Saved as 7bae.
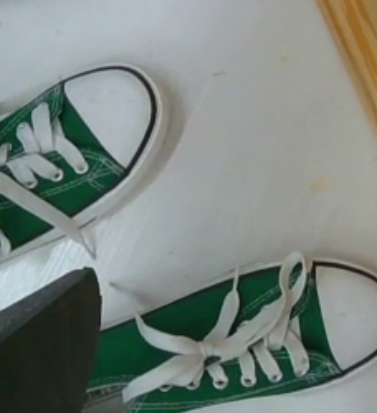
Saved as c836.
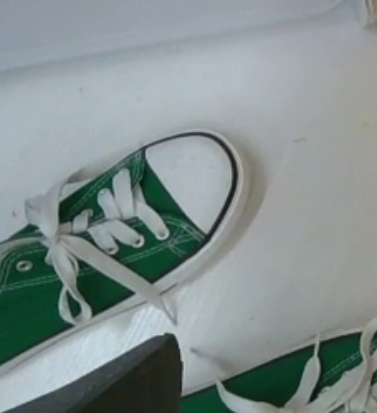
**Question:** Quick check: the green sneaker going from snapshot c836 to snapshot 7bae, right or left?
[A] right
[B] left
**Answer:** B

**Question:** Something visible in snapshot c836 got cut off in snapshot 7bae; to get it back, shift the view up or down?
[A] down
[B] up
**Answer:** B

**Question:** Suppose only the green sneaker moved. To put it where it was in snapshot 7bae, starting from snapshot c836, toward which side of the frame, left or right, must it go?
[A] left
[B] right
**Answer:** A

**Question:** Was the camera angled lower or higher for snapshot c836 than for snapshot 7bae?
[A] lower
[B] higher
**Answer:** B

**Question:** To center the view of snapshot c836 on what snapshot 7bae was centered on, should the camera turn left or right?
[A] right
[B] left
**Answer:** A

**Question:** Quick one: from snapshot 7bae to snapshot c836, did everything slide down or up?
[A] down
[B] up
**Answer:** A

